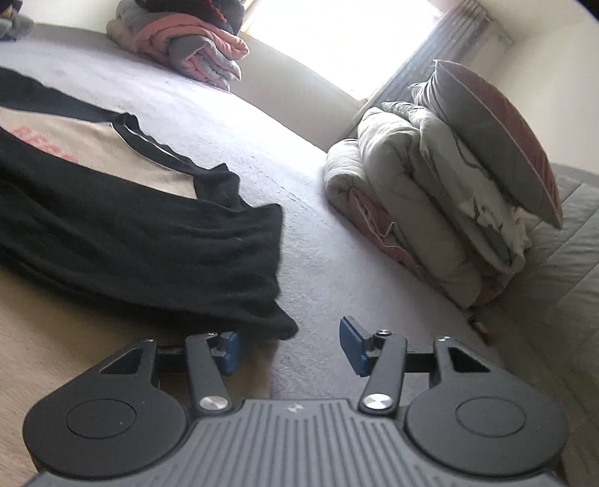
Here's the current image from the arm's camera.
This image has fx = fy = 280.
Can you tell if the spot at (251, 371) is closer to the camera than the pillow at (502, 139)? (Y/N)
Y
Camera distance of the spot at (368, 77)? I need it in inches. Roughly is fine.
82in
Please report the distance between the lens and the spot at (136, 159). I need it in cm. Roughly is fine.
22cm
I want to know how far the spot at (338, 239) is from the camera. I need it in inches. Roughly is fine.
16in
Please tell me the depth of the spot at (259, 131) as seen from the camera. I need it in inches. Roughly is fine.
29in
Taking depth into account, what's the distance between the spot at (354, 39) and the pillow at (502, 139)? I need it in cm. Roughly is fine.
230cm
